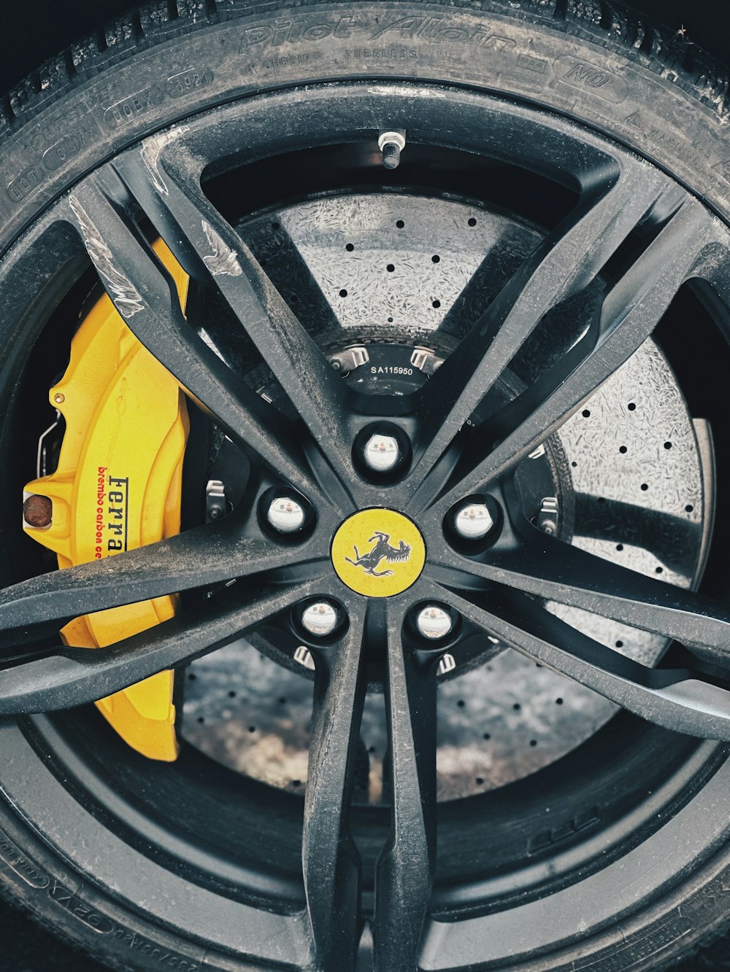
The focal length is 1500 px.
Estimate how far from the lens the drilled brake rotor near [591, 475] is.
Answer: Around 101.6 centimetres
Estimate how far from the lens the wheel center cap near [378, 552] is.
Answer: Around 90.1 centimetres
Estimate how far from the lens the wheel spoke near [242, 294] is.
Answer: Around 87.1 centimetres
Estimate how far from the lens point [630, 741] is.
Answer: Around 106.7 centimetres
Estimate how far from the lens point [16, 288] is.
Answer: Around 91.8 centimetres
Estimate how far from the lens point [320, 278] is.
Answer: Around 99.2 centimetres
